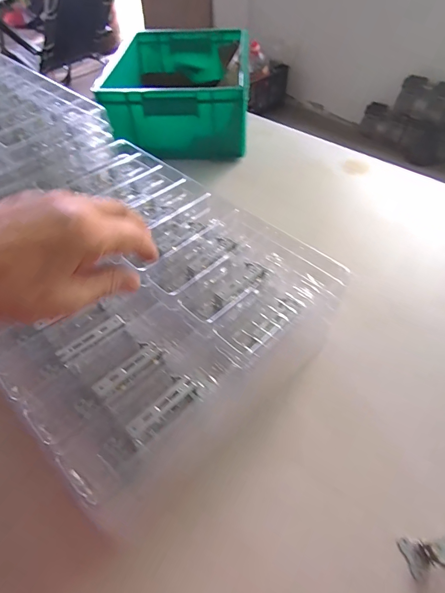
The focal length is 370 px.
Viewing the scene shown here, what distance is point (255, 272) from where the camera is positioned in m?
0.426

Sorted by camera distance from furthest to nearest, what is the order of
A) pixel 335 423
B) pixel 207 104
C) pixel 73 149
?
pixel 207 104, pixel 73 149, pixel 335 423

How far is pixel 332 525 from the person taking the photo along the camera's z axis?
38.0 cm

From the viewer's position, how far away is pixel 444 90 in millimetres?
2079

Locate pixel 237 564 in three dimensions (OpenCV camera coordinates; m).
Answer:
(0.015, 0.272, 0.379)

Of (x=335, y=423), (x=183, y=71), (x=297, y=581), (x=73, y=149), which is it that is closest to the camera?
(x=297, y=581)

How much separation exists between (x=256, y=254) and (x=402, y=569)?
0.351 meters

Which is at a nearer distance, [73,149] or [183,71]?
[73,149]

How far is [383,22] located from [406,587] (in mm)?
2699

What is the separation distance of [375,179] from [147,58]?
0.729 metres

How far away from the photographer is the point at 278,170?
2.675ft

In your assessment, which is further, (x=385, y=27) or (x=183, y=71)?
(x=385, y=27)

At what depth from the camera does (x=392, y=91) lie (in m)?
2.275

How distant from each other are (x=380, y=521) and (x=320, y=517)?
58mm

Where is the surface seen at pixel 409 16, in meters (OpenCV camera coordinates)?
(1.029, -1.540, 2.058)

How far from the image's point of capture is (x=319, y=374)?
48.5 centimetres

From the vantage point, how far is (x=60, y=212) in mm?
223

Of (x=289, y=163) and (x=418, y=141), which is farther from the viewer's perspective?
(x=418, y=141)

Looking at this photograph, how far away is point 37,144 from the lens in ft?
1.847

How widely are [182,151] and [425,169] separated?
7.053 feet

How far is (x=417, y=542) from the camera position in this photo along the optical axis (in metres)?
0.353

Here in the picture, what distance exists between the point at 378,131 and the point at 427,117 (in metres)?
0.298

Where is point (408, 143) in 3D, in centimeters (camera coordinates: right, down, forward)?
(118.0, -96.8, 236.5)
